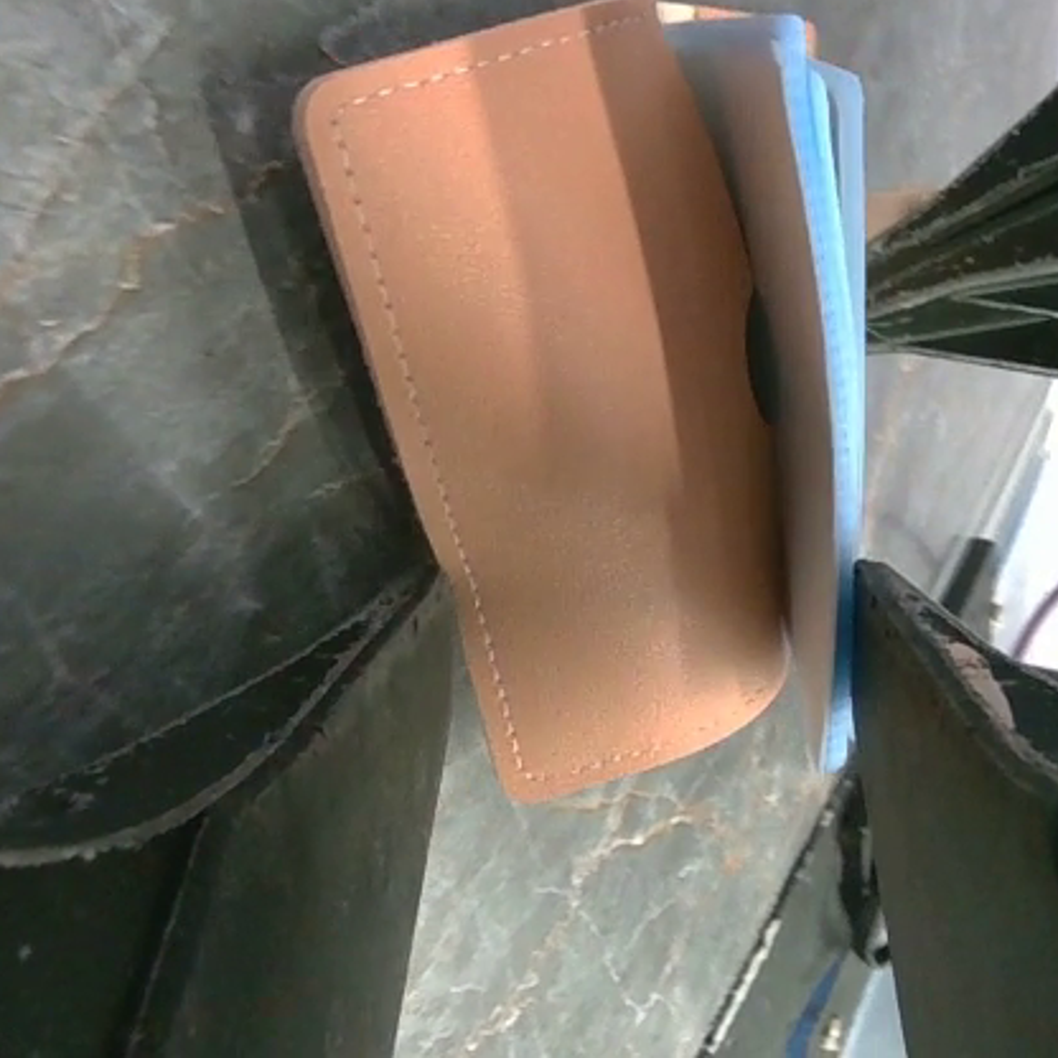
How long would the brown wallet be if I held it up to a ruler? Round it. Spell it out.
ten centimetres
